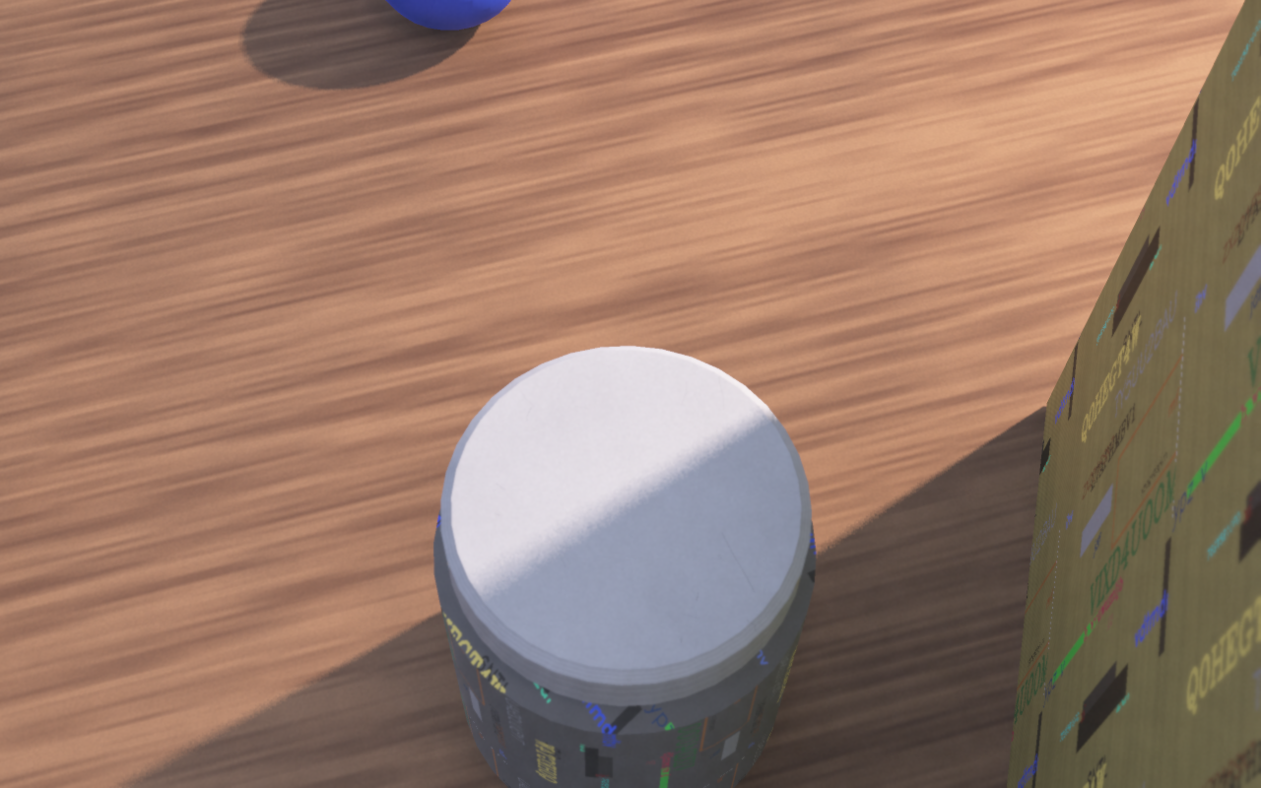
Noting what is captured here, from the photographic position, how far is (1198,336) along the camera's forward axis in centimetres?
27.0

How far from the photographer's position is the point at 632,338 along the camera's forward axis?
41.6cm

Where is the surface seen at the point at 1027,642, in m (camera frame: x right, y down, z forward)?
(0.087, 0.055, 0.372)

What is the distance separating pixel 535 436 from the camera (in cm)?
29.7

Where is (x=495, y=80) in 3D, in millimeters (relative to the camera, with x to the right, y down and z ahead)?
(-36, -84, 453)

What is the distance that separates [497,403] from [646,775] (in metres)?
0.076

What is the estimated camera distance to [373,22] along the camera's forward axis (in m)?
0.462

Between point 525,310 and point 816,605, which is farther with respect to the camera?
point 525,310

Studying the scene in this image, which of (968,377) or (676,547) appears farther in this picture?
(968,377)

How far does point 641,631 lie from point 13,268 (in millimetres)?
223

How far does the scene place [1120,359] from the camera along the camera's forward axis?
329 millimetres

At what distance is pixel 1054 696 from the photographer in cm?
33.0

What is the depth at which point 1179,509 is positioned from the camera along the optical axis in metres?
0.261

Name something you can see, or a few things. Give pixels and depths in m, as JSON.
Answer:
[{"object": "jar", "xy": [624, 572], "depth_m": 0.285}]

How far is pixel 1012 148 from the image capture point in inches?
17.51

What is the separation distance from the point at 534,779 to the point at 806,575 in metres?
0.073

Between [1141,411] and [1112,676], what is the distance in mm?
48

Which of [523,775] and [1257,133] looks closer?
[1257,133]
